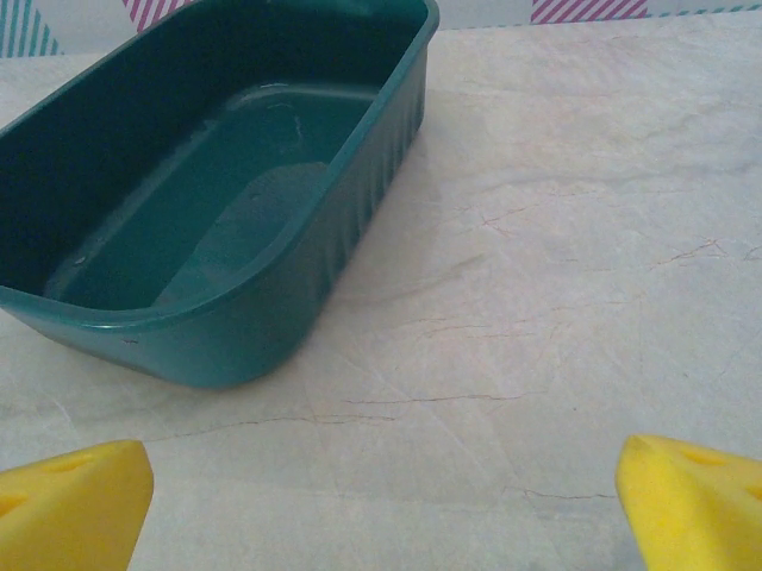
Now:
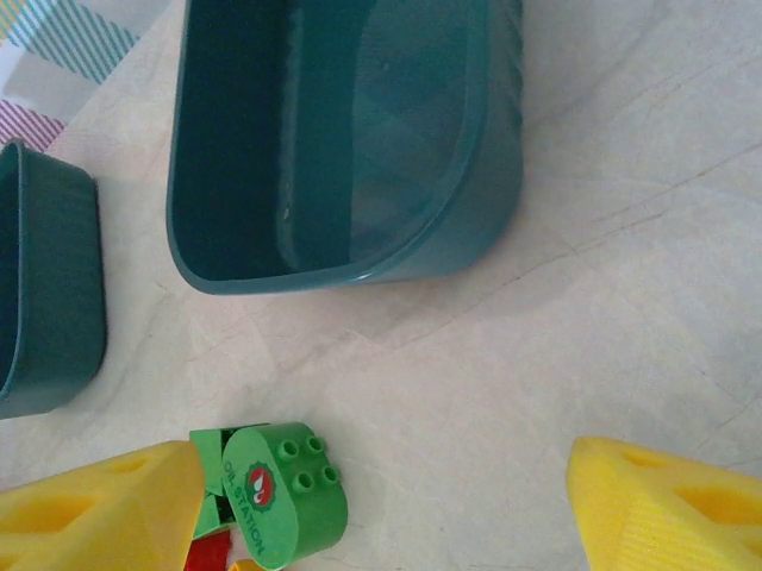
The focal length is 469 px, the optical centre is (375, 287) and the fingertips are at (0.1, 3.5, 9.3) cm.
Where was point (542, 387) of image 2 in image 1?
[217, 544]
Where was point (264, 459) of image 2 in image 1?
out of view
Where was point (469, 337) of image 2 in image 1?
[178, 462]
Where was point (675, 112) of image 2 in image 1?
[436, 345]
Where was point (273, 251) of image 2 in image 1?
[40, 277]
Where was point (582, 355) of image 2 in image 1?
[272, 522]
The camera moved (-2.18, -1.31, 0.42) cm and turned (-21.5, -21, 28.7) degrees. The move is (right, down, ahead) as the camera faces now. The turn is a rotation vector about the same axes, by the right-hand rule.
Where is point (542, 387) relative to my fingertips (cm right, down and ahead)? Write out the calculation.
Match in image 1: (217, 544)
Lens distortion: small
Corrected for the turn = (217, 544) rotated by (21.5, 21, -28.7) degrees = (480, 347)
Disparity in x = 480 − 542 = -62 px
Pixels from centre = 480 − 375 = 105 px
Depth = (focal length × move right − pixels from centre × move ahead) ÷ disparity = (469 × (-2.18) − 105 × 0.42) ÷ (-62) = (-1022.42 − 44.1) ÷ (-62) = -1066.52 ÷ (-62) = 17.2 cm
Right of the camera = (x − centre x) × depth ÷ focal length = (542 − 375) × 17.2 ÷ 469 = 6.1 cm
Down from the camera = (y − centre y) × depth ÷ focal length = (387 − 287) × 17.2 ÷ 469 = 3.7 cm
Offset = (right, down, depth) − fingertips = (6.1, 3.7, 17.2) − (0.1, 3.5, 9.3) = (6.0, 0.2, 7.9) cm
If I closed now, would that point be between the fingertips? no
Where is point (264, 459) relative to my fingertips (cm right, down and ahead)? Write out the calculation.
Match in image 1: out of view, so can't triangulate
Estimated depth ≈ 20.8 cm
Right of the camera = (x − centre x) × depth ÷ focal length = (264 − 375) × 20.8 ÷ 469 = -4.9 cm
Down from the camera = (y − centre y) × depth ÷ focal length = (459 − 287) × 20.8 ÷ 469 = 7.6 cm
Offset = (right, down, depth) − fingertips = (-4.9, 7.6, 20.8) − (0.1, 3.5, 9.3) = (-5.0, 4.1, 11.5) cm
If I closed now, would that point be between the fingertips? no
